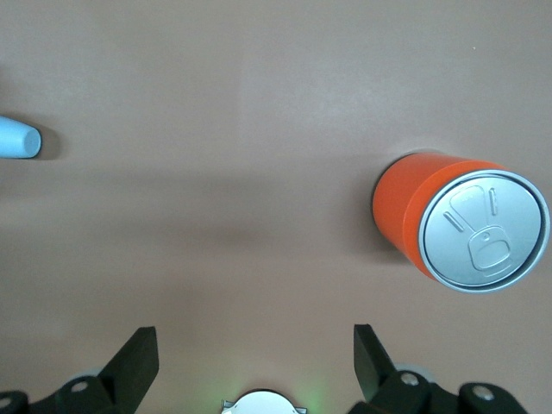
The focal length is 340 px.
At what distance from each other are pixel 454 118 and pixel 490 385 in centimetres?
58.6

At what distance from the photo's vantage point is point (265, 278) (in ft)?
2.182

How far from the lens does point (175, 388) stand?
0.732 m

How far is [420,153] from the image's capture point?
578 mm

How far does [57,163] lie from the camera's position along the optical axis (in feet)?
2.048

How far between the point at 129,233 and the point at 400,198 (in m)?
0.501

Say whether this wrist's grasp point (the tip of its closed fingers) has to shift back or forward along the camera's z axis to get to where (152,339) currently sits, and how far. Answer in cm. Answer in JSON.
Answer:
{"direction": "back", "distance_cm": 2.0}

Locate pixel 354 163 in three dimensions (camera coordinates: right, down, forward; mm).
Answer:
(138, -82, 609)

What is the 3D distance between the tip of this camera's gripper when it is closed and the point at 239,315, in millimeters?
550

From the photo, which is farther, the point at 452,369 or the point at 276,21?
the point at 452,369

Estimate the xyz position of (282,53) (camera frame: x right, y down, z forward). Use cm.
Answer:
(0.7, -26.5, 56.9)

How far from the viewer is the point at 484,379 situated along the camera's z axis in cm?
70.2

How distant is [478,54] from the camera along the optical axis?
56.1 centimetres

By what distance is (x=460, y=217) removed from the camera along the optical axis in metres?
0.419

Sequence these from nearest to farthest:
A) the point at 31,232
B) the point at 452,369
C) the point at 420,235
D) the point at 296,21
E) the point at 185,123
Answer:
the point at 420,235, the point at 296,21, the point at 185,123, the point at 31,232, the point at 452,369

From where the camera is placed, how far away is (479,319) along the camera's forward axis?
2.202 ft

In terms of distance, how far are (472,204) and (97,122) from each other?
0.623 m

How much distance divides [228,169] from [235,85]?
0.485 ft

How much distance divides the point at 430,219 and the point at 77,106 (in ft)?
2.029

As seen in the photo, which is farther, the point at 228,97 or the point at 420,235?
the point at 228,97

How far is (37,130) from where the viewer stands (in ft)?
1.999

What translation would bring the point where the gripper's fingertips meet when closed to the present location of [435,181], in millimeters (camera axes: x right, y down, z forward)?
(215, -95, 269)

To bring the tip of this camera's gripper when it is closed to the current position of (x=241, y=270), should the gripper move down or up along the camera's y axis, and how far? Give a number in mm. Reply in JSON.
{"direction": "down", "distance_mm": 63}

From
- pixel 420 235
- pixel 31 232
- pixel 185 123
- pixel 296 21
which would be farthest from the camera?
pixel 31 232

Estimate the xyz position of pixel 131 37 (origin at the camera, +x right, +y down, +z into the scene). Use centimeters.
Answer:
(-25.3, -29.4, 57.0)

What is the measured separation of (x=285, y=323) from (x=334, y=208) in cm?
26.2

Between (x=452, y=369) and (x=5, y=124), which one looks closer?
(x=5, y=124)
